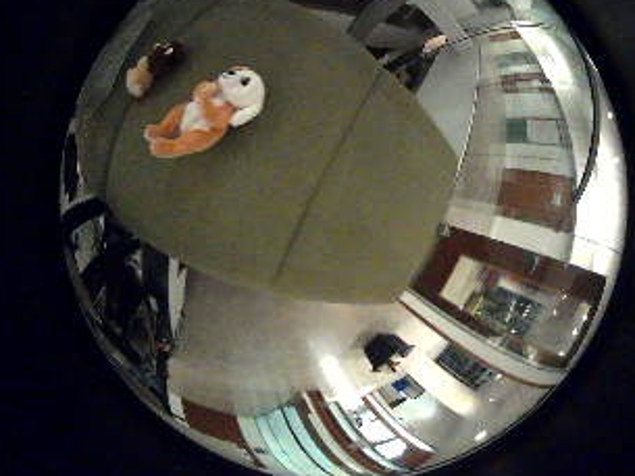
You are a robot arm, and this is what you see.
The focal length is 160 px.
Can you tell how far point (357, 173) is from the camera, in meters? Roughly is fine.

0.35 meters.

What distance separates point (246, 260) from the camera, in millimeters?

352 millimeters.

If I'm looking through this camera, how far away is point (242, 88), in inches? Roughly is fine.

6 inches.

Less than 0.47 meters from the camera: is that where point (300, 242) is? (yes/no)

Yes.

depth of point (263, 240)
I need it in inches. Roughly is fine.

14 inches.

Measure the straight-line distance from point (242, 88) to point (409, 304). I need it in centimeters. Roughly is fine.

162 centimeters.

